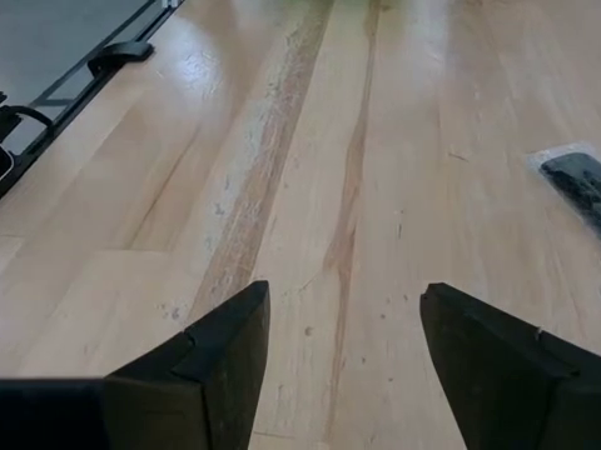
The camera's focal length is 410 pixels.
What's the range from the camera to point x=485, y=118? (Unit: meters) No need to be exact.
Point x=485, y=118 sits about 0.25 m away.
Now determine: point x=198, y=403 or point x=314, y=38, which is farther from the camera?
Farther: point x=314, y=38
Where along the depth axis is point x=163, y=83, counting from the camera? (Unit: meters) No need to be exact.
That's 0.34 m.
Of the two, point x=78, y=181 and point x=316, y=60, which is closest to the camera?
Closer: point x=78, y=181
Let me know the depth of point x=73, y=95. (Unit: meters) No need to be exact.
Maybe 0.35 m.
